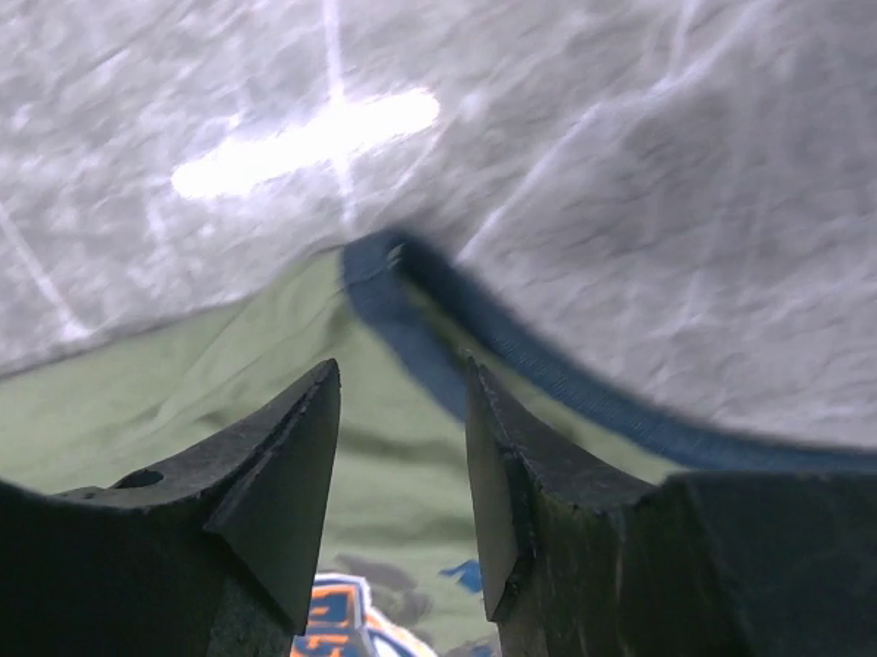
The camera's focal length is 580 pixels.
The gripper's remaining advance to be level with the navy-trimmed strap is 3 cm.
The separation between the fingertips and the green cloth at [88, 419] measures 18 cm.
